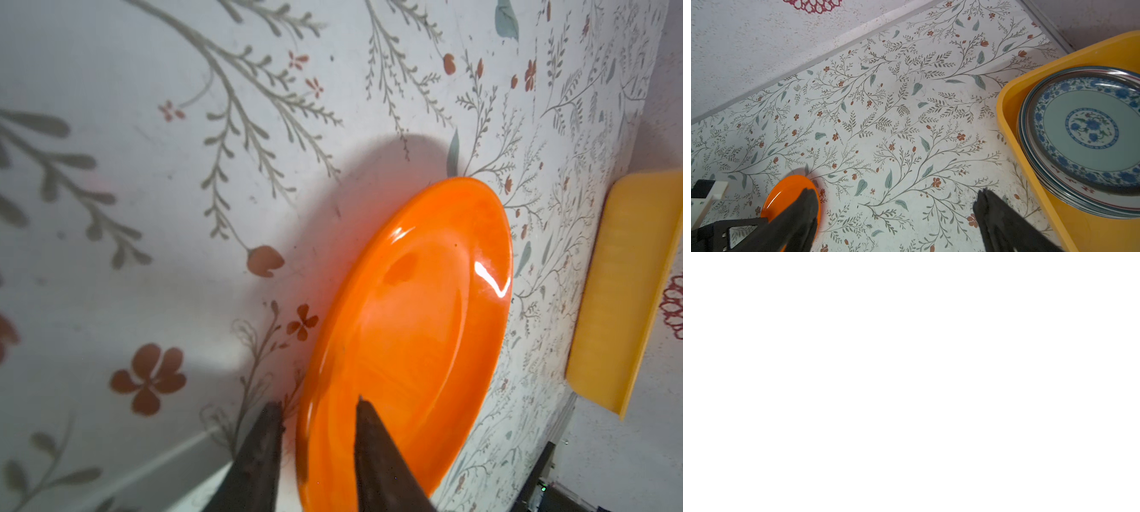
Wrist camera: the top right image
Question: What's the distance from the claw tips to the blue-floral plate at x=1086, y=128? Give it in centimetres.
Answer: 29.1

